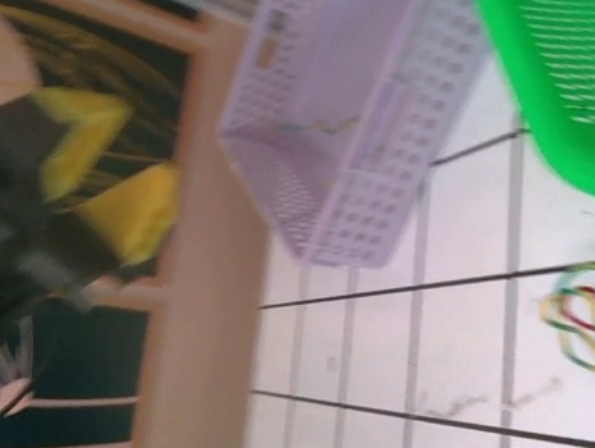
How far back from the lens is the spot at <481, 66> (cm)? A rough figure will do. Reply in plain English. The spot at <481, 66> appears at a camera distance of 46 cm.
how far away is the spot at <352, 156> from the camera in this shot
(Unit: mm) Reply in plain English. In this image, the depth of the spot at <352, 156> is roughly 440 mm.
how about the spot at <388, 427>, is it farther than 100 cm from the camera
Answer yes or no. no
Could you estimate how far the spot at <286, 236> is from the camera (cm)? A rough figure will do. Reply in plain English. The distance from the camera to the spot at <286, 236> is 52 cm.
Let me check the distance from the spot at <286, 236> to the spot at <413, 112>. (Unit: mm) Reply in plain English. The spot at <286, 236> and the spot at <413, 112> sit about 151 mm from each other.
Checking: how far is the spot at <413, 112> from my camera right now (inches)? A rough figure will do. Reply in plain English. From the lens, the spot at <413, 112> is about 18 in away.
